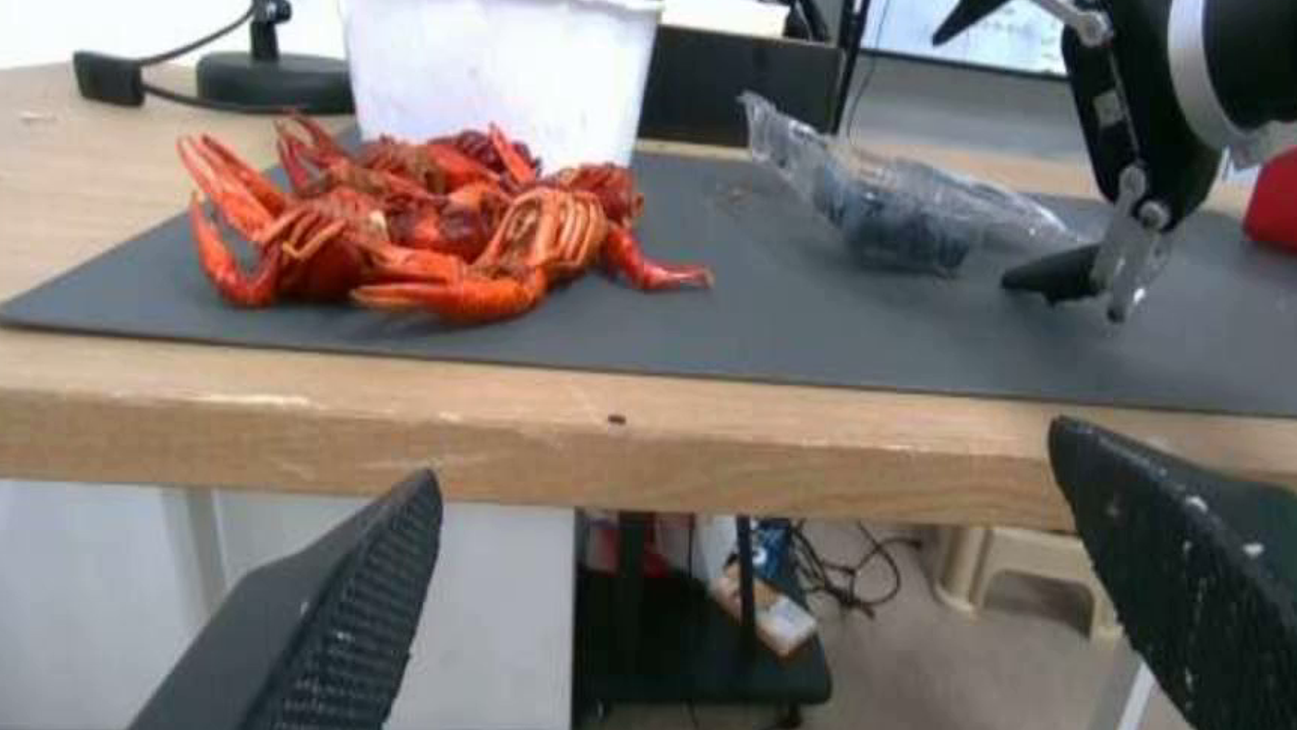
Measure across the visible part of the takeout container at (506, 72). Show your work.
Actual size ≈ 18.7 cm
Edges: (347, 57), (644, 85)
Apparent size = √((644 − 347)² + (85 − 57)²) = 298 px
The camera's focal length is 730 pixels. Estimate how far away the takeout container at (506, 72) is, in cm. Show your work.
Depth = focal length × actual size ÷ apparent size = 730 × 18.7 ÷ 298 = 45.8 cm
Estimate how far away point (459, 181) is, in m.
0.38
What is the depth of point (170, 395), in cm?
21.5
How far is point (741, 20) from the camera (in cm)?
71.5
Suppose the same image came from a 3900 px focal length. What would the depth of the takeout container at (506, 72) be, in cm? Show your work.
Depth = focal length × actual size ÷ apparent size = 3900 × 18.7 ÷ 298 = 244.7 cm
